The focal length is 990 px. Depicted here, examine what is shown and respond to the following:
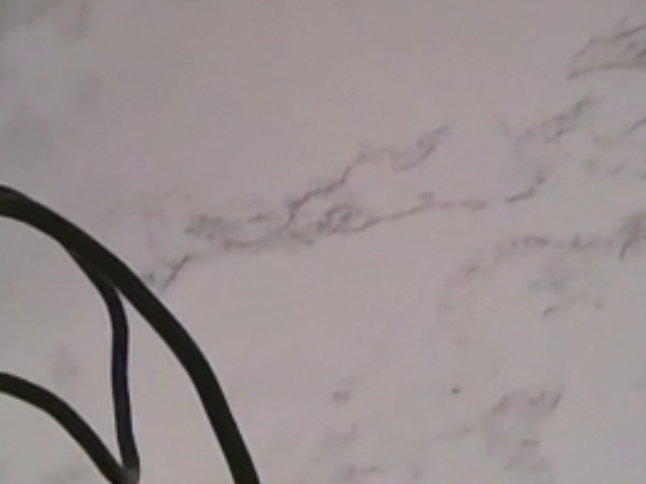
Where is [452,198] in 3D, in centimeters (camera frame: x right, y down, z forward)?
(3.7, -1.3, 28.6)

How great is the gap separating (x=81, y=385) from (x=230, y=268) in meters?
0.052

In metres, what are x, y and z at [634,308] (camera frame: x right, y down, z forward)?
(0.086, 0.018, 0.283)

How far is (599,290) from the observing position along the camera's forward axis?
0.283 m

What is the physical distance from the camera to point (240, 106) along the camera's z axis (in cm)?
28.7

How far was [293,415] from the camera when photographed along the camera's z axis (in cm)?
26.9

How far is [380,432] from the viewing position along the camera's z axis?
0.886 ft

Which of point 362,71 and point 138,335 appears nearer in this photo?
point 138,335

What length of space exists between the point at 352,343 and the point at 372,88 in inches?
2.96

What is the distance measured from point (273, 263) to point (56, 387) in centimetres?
6.9

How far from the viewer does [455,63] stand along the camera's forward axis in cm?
29.5

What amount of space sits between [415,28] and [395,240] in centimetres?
6.6

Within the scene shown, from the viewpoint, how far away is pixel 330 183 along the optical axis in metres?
0.284

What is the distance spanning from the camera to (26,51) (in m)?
0.285

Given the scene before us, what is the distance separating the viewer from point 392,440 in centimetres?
27.0
